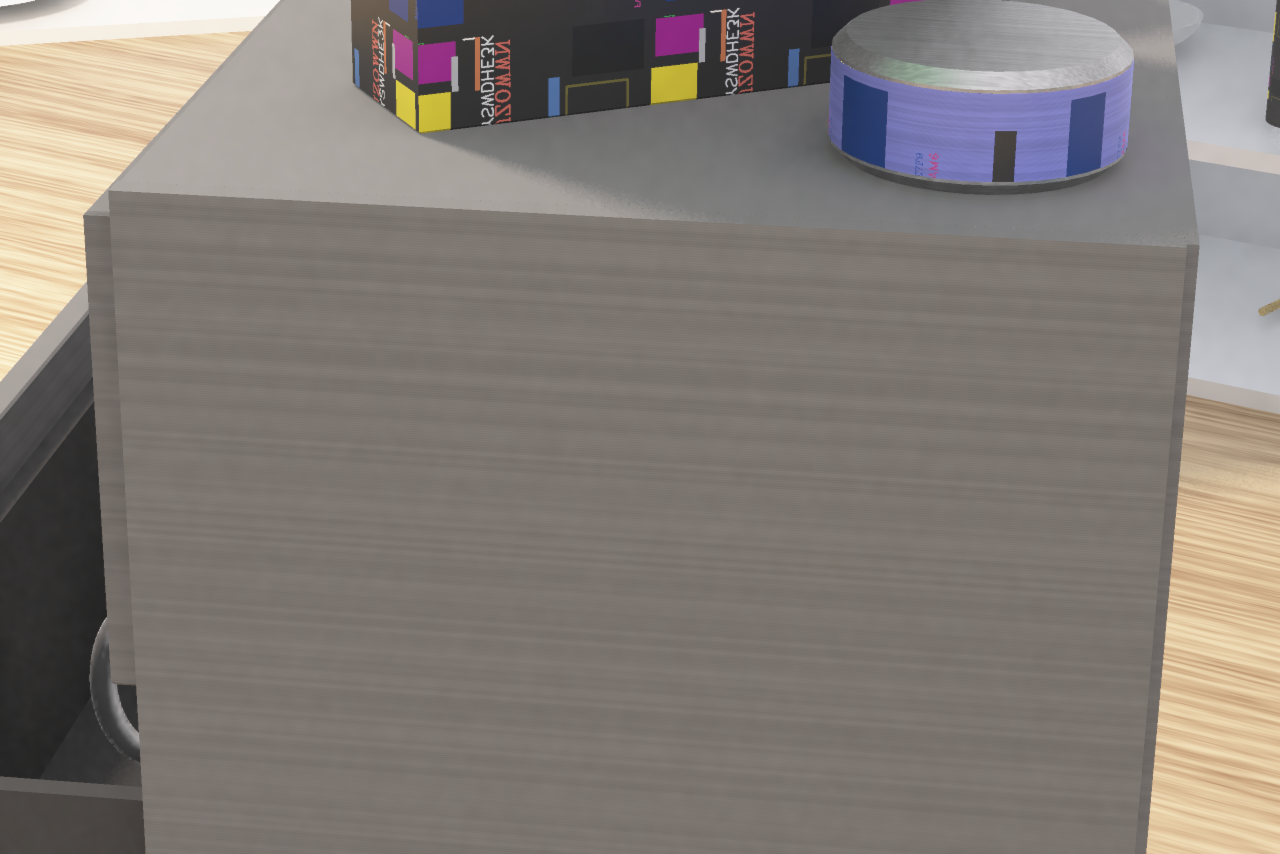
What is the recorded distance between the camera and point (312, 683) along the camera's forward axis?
889 millimetres

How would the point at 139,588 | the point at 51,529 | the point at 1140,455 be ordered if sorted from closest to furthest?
the point at 1140,455 < the point at 139,588 < the point at 51,529

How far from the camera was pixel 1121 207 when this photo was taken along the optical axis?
0.837m

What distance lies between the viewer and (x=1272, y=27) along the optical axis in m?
2.193

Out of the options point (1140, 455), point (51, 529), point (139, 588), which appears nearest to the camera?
point (1140, 455)

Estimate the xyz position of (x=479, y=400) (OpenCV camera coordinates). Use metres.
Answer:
(-0.044, -0.007, 0.848)

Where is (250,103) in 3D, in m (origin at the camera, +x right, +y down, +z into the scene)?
(-0.116, -0.096, 0.917)

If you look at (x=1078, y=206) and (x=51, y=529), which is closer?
(x=1078, y=206)

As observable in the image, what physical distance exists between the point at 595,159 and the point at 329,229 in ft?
0.274

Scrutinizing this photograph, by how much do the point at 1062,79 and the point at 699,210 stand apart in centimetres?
10.5

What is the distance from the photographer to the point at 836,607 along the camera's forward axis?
2.817 feet

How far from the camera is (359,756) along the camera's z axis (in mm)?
896

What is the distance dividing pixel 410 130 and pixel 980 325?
0.183m

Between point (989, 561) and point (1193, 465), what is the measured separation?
3.567 ft

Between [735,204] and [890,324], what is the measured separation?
0.054 meters

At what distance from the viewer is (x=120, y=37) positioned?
109.23 inches

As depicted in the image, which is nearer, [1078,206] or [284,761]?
[1078,206]

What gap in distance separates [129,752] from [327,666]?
0.893ft

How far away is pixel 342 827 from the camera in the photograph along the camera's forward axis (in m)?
0.906

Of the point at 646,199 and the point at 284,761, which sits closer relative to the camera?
the point at 646,199

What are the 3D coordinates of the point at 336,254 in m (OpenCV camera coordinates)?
(-0.083, -0.047, 0.837)

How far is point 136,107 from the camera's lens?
2.579 meters

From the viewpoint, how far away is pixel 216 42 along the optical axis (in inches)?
108.94
